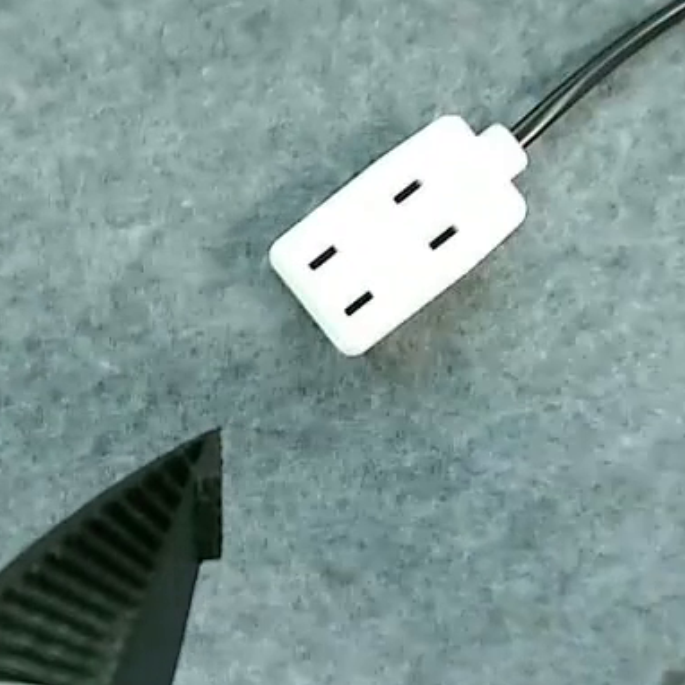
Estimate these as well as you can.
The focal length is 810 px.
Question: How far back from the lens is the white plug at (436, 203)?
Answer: 16.3 cm

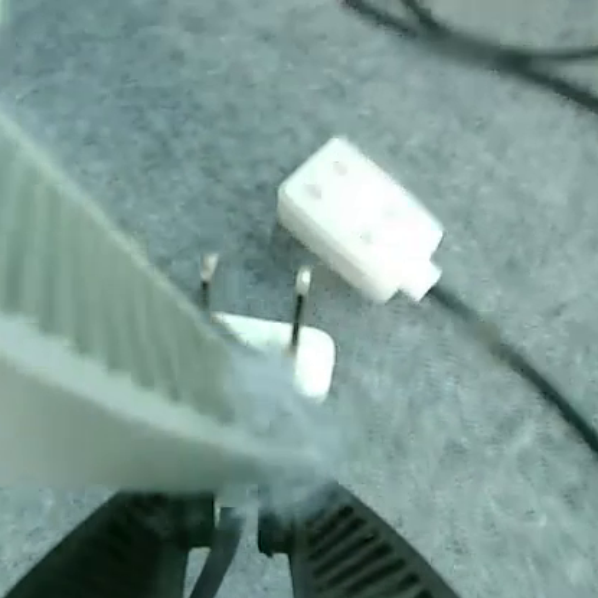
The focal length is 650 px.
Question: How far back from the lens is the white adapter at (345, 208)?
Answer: 19.9 cm

